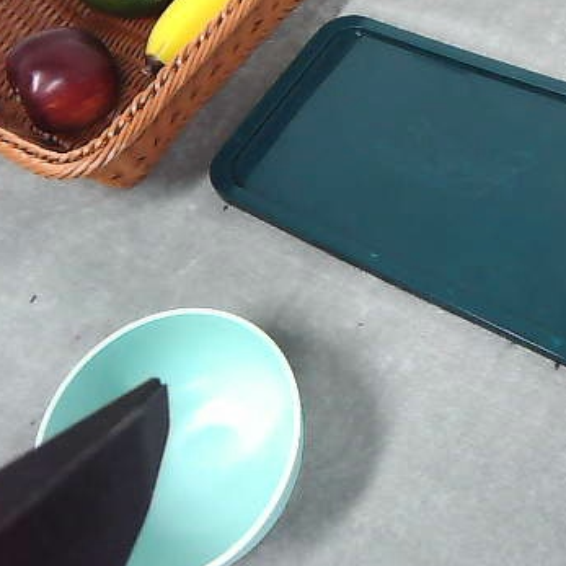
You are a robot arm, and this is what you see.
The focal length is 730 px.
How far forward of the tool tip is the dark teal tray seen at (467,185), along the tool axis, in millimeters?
298 mm
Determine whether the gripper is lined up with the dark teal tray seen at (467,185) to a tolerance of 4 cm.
No
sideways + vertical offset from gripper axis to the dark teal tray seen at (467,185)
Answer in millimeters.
Right 49 mm, down 60 mm
